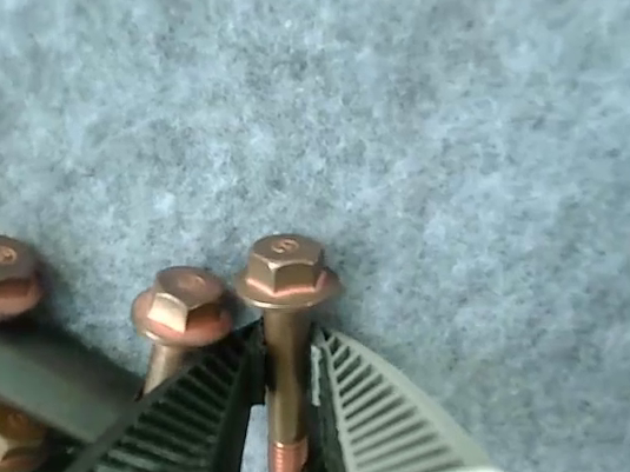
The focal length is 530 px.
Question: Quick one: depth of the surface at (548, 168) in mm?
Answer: 105

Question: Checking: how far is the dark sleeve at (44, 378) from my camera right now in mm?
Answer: 111

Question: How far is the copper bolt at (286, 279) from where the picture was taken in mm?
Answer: 100

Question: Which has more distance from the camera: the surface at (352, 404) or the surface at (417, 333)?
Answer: surface at (417, 333)

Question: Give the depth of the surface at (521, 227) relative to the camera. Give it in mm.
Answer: 109

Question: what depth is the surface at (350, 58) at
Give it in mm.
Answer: 101

